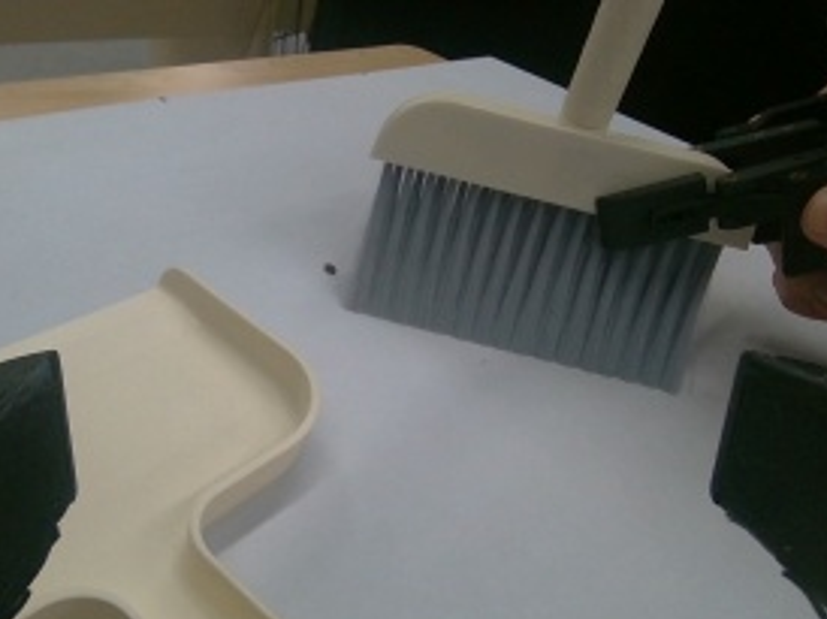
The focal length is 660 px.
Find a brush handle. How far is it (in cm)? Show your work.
Pixel: (587, 113)
Opposite edges: (584, 49), (631, 70)
Span in the image = √((631 − 584)² + (70 − 49)²) = 51 px
True span ≈ 1.9 cm
Depth = focal length × true span / span in the image = 660 × 1.9 / 51 = 24.6 cm
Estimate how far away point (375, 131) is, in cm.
45.7
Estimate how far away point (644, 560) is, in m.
0.212
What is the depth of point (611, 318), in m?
0.284
